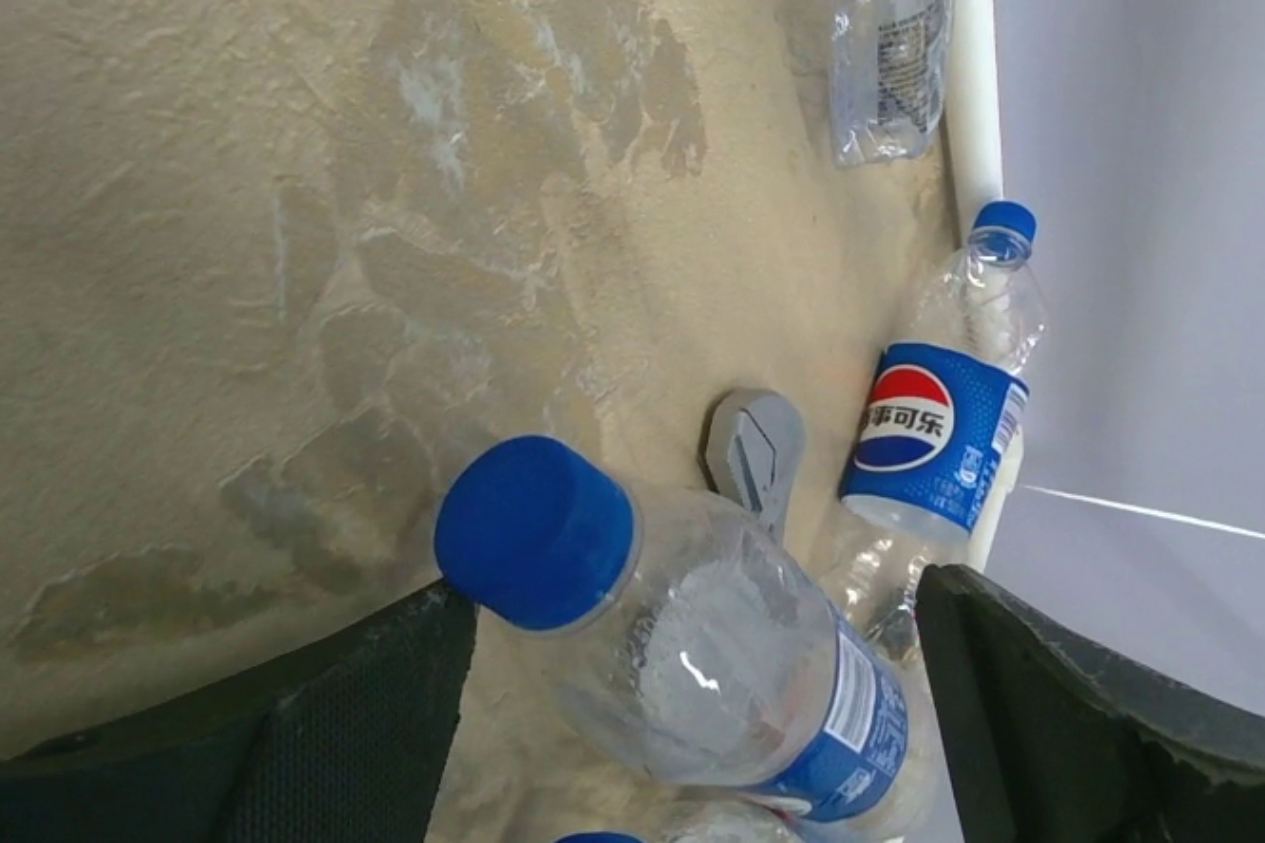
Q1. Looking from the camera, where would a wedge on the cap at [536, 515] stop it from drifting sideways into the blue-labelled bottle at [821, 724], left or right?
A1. right

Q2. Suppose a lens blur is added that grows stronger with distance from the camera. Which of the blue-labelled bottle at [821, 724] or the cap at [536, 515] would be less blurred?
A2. the cap

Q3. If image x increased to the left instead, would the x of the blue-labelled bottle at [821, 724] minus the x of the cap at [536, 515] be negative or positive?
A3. negative

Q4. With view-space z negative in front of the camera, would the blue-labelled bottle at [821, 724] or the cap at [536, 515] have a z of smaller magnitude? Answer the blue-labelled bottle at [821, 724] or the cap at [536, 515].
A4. the cap

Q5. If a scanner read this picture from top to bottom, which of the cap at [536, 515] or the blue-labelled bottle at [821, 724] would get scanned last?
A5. the blue-labelled bottle

